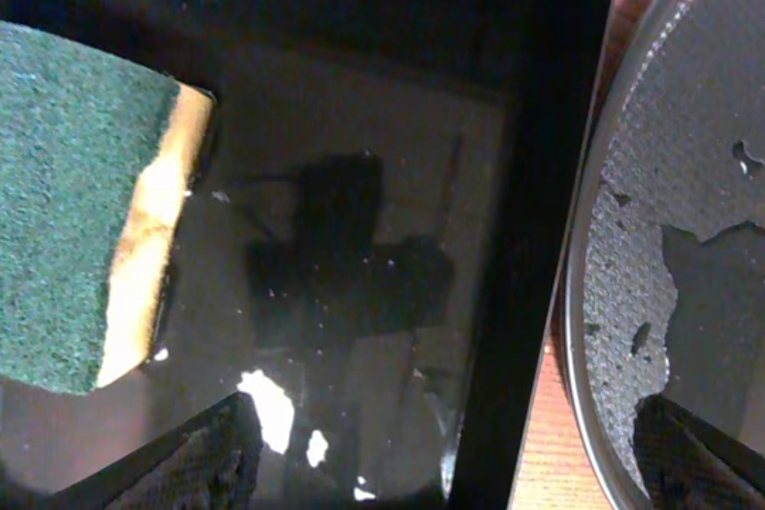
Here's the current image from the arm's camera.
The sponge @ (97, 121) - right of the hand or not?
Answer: no
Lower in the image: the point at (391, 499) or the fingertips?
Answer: the point at (391, 499)
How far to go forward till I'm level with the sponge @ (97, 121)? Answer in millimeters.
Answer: 49 mm
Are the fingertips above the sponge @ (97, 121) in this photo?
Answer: no
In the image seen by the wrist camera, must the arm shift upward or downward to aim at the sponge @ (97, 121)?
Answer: up
